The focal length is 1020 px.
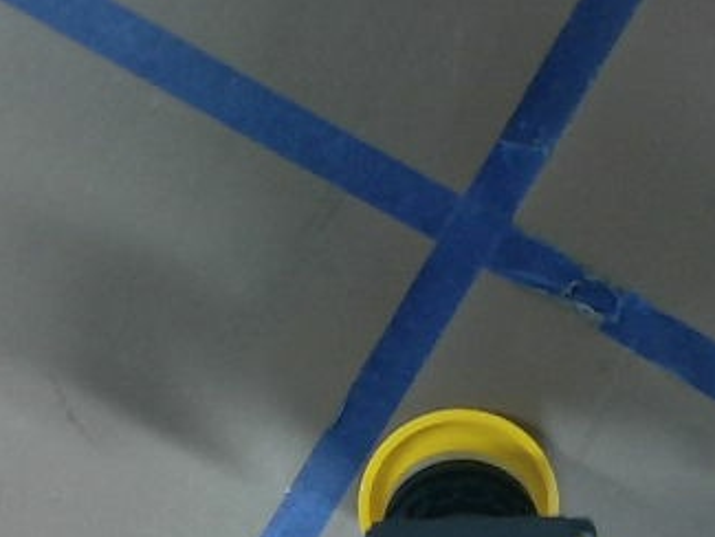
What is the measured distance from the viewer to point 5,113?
7.70 inches

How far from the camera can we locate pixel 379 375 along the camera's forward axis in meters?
0.20

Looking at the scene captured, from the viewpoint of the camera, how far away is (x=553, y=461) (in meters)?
0.20

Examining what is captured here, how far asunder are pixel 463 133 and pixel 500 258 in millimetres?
25

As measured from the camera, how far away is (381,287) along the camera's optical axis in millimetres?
197

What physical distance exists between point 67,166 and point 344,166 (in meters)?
0.05

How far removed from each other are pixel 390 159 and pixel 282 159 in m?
0.02

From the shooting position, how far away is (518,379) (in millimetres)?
199

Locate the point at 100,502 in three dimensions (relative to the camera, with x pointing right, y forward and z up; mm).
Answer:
(-51, 208, -47)

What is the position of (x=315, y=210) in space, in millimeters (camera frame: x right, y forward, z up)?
(-8, 195, 11)

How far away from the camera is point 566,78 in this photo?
0.618 feet

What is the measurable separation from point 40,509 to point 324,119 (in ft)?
0.32

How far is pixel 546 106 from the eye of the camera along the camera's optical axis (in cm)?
18.9

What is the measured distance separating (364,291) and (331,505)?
0.04m

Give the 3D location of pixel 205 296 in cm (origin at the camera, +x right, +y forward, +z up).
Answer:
(-2.9, 19.9, -0.5)

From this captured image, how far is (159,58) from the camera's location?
0.631ft

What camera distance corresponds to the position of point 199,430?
204mm

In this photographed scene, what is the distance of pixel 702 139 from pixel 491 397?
0.06m
